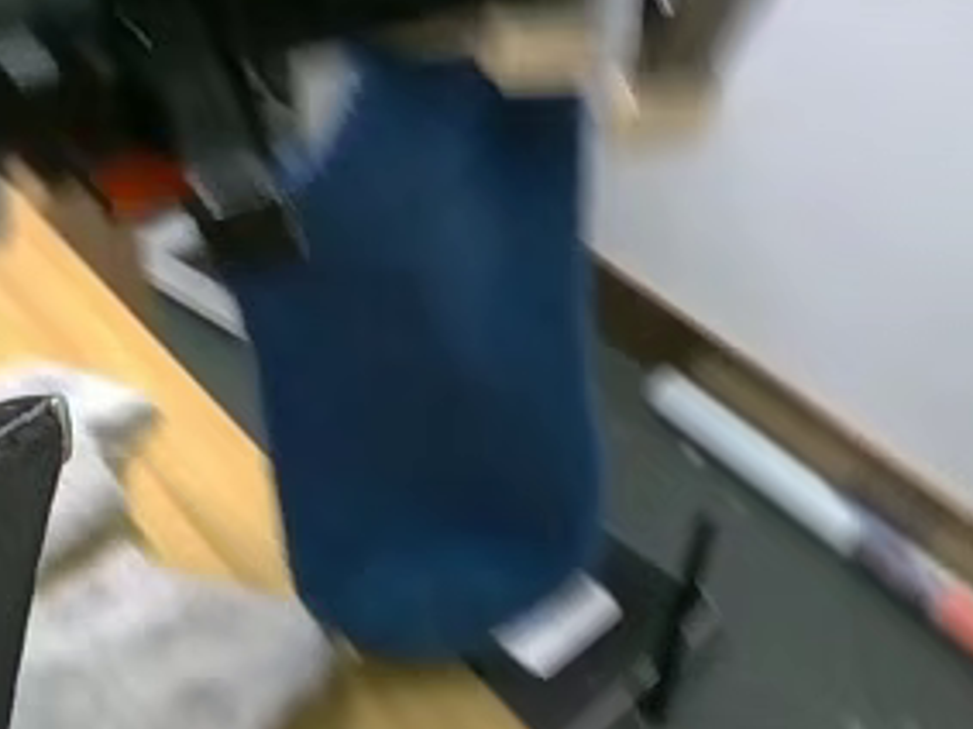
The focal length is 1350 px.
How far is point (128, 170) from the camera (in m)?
0.202
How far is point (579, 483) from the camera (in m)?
0.328
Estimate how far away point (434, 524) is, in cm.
32.4
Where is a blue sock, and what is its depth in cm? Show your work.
Location: (424, 345)
Opposite edges: (260, 364), (590, 347)
Span in pixels = sqrt((590 - 260)^2 + (364 - 347)^2) = 330 px
True span: about 7.7 cm
Depth = focal length * true span / span in pixels = 1350 * 7.7 / 330 = 31.5 cm
